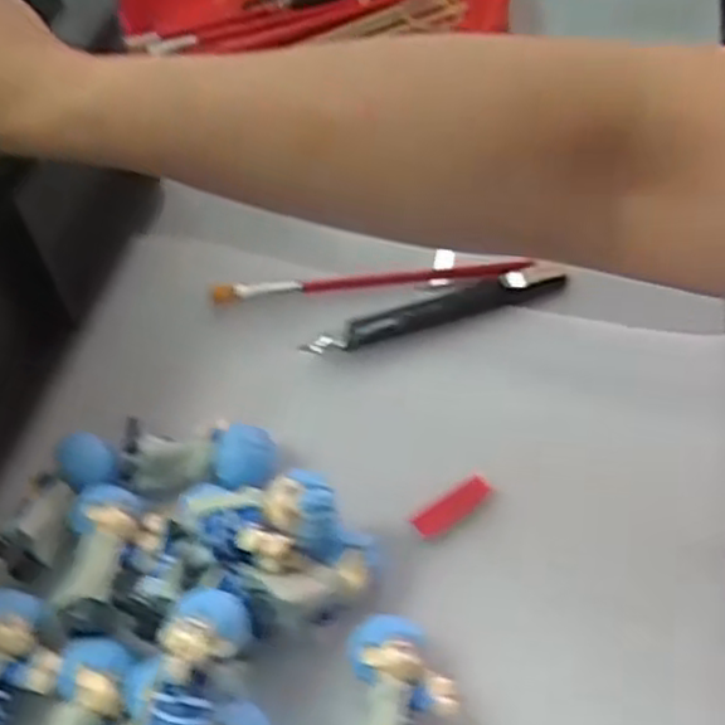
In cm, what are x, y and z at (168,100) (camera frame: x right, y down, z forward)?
(-6.7, -9.1, 30.1)

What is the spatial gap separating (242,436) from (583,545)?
150 millimetres

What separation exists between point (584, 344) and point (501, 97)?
189 mm

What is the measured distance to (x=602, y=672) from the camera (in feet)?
1.111

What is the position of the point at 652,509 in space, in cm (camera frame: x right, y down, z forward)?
(12.4, 6.2, 37.5)

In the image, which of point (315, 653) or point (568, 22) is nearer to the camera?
point (315, 653)

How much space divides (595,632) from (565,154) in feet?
0.619

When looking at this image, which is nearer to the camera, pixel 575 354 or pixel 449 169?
pixel 449 169

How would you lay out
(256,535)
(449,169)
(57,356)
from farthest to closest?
1. (57,356)
2. (256,535)
3. (449,169)

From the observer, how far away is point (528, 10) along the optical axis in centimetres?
77.1

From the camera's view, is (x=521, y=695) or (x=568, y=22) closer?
(x=521, y=695)

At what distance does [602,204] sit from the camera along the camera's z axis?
279mm

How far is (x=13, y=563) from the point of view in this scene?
1.175 feet

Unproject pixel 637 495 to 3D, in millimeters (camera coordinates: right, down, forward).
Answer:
(119, 57, 381)

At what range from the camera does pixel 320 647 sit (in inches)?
13.32

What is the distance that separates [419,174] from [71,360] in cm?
21.5

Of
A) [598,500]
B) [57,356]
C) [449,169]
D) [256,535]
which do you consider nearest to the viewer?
[449,169]

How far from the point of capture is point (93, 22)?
414mm

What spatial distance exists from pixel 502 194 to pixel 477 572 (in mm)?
159

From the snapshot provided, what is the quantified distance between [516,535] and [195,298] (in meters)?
0.196

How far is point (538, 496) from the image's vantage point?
1.245 ft

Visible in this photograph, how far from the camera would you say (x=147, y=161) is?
320 millimetres

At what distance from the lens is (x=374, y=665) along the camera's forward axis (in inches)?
12.48
